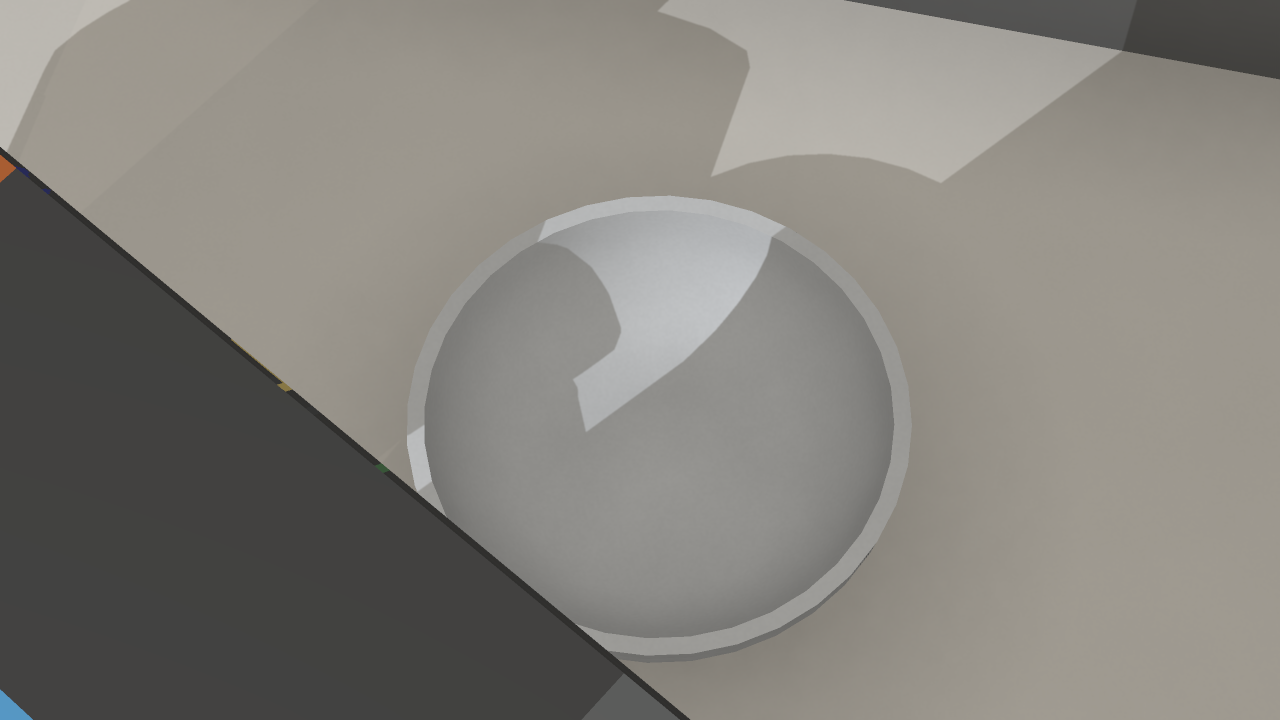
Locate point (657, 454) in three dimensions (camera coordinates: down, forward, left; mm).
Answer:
(17, 455, -3)

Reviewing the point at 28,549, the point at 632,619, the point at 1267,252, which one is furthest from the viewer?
the point at 1267,252

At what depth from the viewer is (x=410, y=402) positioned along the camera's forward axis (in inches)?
17.05

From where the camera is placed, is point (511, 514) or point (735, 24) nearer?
point (511, 514)

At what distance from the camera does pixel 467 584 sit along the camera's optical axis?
0.726 ft

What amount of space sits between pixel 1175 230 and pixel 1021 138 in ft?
0.11

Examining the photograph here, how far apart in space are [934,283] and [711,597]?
0.255ft

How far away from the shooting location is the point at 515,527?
446 mm

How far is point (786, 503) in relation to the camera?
1.477ft

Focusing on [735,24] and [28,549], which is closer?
[28,549]

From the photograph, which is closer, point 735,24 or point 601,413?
point 601,413

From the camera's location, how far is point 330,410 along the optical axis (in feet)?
1.52

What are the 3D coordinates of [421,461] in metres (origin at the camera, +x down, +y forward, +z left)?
(0.017, 0.428, 0.037)

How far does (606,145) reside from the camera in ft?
1.60

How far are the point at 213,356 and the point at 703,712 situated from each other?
0.22 metres

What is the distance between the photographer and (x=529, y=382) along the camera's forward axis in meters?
0.46

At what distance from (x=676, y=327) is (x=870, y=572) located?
5.8 cm

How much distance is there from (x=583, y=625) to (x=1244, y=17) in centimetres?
17.3

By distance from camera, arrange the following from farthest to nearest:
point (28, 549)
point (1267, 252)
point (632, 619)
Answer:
point (1267, 252) → point (632, 619) → point (28, 549)

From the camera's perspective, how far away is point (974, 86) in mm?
493

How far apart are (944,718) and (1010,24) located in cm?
14.3

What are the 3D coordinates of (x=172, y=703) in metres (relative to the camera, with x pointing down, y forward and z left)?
(0.030, 0.217, 0.040)

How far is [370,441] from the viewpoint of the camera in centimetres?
46.1
